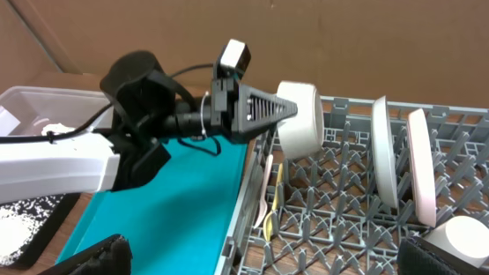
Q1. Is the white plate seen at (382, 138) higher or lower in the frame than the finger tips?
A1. higher

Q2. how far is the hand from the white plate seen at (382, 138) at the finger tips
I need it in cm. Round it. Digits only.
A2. 34

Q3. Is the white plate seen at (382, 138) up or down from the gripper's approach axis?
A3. down

